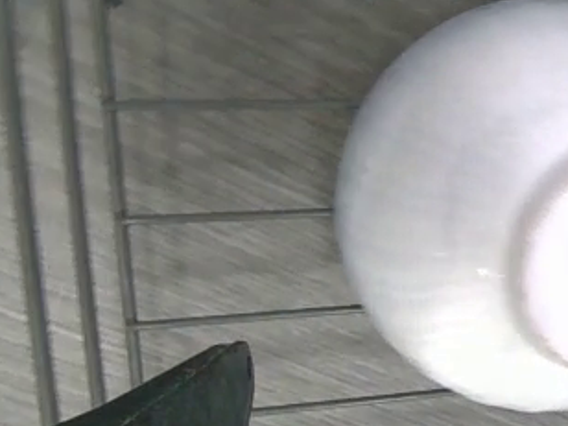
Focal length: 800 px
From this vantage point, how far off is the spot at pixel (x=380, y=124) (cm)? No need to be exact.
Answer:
19
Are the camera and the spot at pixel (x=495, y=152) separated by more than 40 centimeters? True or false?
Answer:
False.
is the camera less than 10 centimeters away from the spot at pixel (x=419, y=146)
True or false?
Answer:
False.
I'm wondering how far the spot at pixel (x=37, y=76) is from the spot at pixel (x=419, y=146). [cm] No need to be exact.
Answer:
12
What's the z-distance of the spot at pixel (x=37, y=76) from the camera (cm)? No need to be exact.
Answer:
24
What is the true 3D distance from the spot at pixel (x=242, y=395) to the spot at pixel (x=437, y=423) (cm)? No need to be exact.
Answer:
14
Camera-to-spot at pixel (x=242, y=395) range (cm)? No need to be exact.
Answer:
15
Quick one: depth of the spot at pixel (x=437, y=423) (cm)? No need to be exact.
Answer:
27
